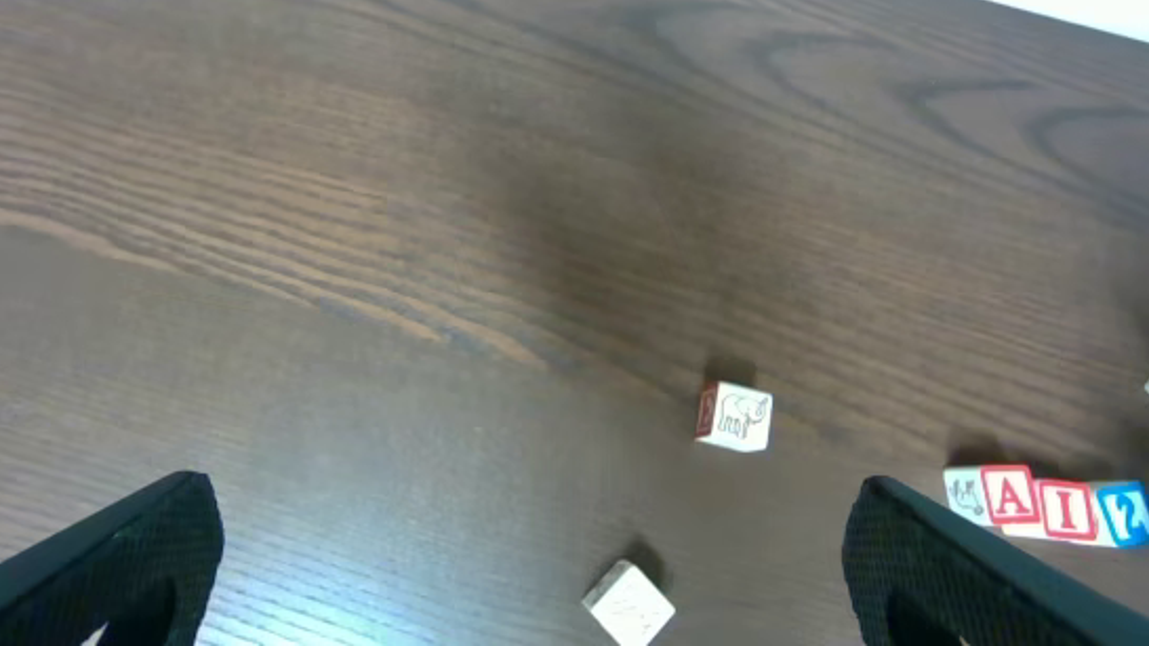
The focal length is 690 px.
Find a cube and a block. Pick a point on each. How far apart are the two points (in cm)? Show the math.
Cube: pixel (964, 480), depth ≈ 37.4 cm
Block: pixel (735, 407), depth ≈ 36.3 cm
Offset across the image ≈ 13.8 cm
Depth offset = 37.4 - 36.3 = 1.1 cm
Distance = √(offset across the image² + depth offset²) = √(13.8² + 1.1²) = 13.8 cm
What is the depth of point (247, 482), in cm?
35.7
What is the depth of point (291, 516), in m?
0.354
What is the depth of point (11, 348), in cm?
36.7
